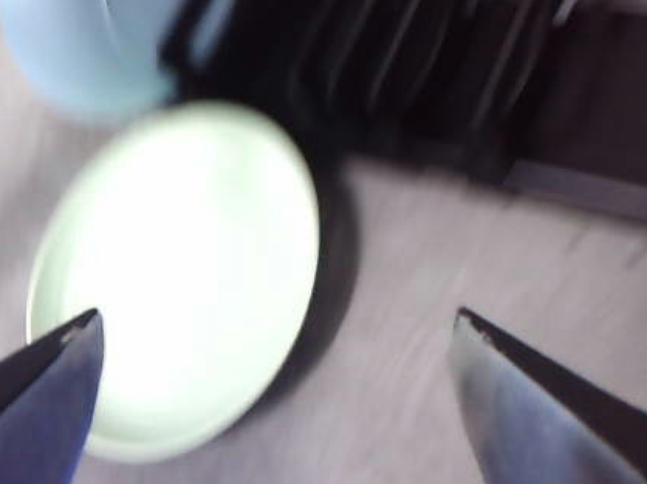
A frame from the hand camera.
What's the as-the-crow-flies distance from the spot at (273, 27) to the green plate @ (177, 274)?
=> 17cm
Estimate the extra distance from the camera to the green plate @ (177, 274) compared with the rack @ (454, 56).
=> 6cm
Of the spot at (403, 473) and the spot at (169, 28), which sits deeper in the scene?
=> The spot at (169, 28)
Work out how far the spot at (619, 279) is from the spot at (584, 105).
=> 8cm
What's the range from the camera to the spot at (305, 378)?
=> 36cm
